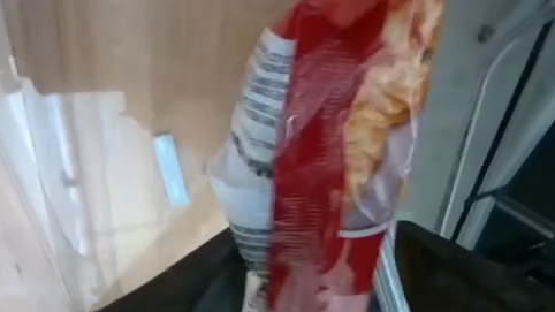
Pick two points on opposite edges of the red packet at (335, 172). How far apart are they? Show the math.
Physical span ≈ 4.1 cm
Edge pixels: (224, 143), (400, 190)
Span in the image = √((400 − 224)² + (190 − 143)²) = 182 px
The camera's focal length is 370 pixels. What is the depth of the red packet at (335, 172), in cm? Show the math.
Depth = focal length × physical span ÷ span in the image = 370 × 4.1 ÷ 182 = 8.3 cm
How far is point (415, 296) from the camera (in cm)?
9.1
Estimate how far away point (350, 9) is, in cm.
7.2
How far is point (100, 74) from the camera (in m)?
0.145
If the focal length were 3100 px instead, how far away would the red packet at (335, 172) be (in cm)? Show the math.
Depth = focal length × physical span ÷ span in the image = 3100 × 4.1 ÷ 182 = 69.8 cm
